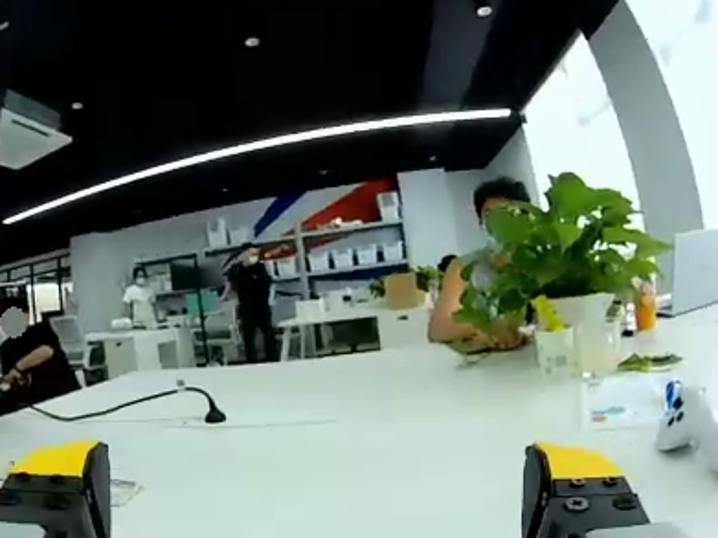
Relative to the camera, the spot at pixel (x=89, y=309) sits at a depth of 4.6 meters.
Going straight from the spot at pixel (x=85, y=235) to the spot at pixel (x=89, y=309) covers 1.2 meters.
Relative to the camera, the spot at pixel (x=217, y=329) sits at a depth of 4.4 meters.
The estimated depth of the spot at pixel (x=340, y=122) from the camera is 4.0 meters.
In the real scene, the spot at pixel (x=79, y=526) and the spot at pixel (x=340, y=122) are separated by 4.3 meters, point to point.
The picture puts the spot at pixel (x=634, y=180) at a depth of 2.2 meters.
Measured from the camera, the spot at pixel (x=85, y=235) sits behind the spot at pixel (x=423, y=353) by 3.8 meters.
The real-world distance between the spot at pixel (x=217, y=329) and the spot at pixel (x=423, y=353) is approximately 3.9 meters.
